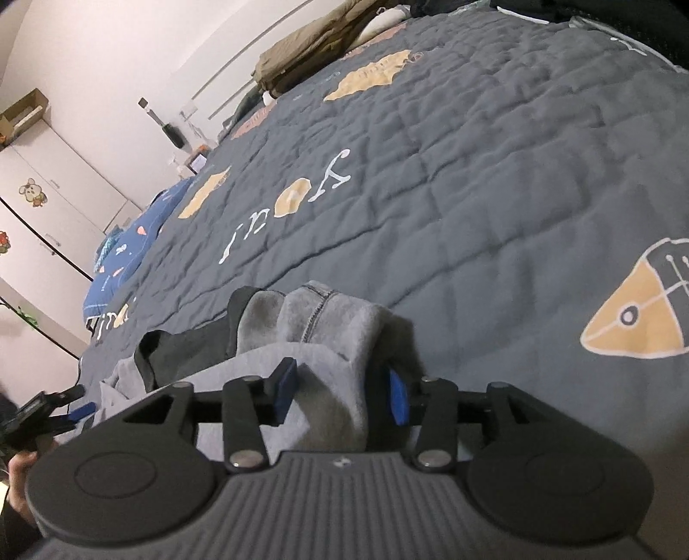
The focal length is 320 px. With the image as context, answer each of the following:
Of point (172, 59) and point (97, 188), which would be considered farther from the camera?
point (97, 188)

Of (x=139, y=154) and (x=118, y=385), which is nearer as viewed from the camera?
(x=118, y=385)

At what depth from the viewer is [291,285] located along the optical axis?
0.880 feet

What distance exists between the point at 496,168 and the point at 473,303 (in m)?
0.109

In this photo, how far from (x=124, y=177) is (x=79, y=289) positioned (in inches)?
36.55

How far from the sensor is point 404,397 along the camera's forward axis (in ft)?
0.323

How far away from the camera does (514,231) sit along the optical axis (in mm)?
158

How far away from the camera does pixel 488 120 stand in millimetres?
227

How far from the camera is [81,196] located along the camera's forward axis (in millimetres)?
1740

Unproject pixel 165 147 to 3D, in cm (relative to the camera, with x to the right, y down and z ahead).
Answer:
(-118.1, -95.4, 178.4)

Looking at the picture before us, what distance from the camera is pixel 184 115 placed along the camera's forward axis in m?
1.605

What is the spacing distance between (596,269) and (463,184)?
11.8 cm

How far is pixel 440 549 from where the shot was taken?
35 mm

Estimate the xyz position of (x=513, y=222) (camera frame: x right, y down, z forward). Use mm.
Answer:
(99, -38, 162)

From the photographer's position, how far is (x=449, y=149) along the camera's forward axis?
24.0cm

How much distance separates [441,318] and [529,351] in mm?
51

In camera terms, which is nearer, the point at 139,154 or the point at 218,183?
the point at 218,183
